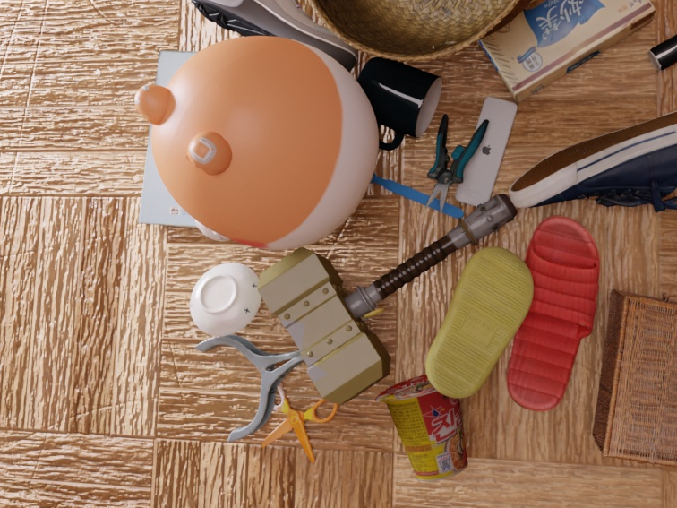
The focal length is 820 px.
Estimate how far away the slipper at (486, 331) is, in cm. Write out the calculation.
Edges: (511, 251), (450, 397)
Real span across the view ≈ 19.3 cm
Span in pixels = sqrt((511 - 450)^2 + (397 - 251)^2) = 158 px
Distance = focal length * real span / span in pixels = 820 * 19.3 / 158 = 100.2 cm
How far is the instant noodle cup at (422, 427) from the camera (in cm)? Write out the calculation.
Edges: (408, 379), (454, 474)
Real span across the view ≈ 13.1 cm
Span in pixels = sqrt((454 - 408)^2 + (474 - 379)^2) = 106 px
Distance = focal length * real span / span in pixels = 820 * 13.1 / 106 = 101.3 cm
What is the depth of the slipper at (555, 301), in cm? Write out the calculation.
Edges: (570, 218), (539, 410)
Real span across the view ≈ 24.3 cm
Span in pixels = sqrt((570 - 539)^2 + (410 - 218)^2) = 194 px
Distance = focal length * real span / span in pixels = 820 * 24.3 / 194 = 102.7 cm
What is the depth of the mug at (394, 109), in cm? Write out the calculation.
Edges: (391, 59), (391, 150)
Real span across the view ≈ 12.0 cm
Span in pixels = 150 - 59 = 91 px
Distance = focal length * real span / span in pixels = 820 * 12.0 / 91 = 108.1 cm
